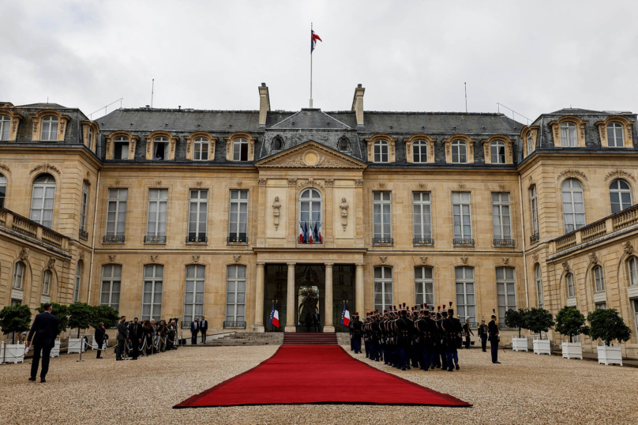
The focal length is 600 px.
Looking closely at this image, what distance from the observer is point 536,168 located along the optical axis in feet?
93.4

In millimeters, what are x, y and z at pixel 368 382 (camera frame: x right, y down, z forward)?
(854, 2944, 10453)

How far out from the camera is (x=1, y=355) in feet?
55.1

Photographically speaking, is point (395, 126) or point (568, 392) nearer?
point (568, 392)

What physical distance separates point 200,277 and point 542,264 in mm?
16317

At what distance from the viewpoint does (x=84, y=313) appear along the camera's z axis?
22.0 meters

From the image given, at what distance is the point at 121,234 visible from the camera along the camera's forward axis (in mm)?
30453

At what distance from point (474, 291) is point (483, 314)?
3.78ft

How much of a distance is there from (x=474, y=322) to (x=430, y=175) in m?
7.69

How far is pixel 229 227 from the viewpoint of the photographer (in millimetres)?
30656

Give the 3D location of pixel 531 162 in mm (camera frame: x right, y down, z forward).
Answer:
(10148, -2391, 28812)

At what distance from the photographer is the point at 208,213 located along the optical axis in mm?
30625

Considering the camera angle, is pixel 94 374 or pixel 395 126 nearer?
pixel 94 374

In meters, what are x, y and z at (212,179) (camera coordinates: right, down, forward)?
(-5.48, -1.68, 30.94)

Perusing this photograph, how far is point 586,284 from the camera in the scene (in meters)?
23.1

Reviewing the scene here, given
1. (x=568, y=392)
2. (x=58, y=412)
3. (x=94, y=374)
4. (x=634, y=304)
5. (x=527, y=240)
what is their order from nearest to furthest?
(x=58, y=412)
(x=568, y=392)
(x=94, y=374)
(x=634, y=304)
(x=527, y=240)

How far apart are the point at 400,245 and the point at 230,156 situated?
980 cm

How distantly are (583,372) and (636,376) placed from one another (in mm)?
1220

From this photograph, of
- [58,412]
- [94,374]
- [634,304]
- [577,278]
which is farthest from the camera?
[577,278]

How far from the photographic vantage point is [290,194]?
30109mm

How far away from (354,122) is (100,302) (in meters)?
16.4

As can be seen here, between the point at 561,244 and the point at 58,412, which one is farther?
the point at 561,244

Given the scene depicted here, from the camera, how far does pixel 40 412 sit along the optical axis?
25.1ft
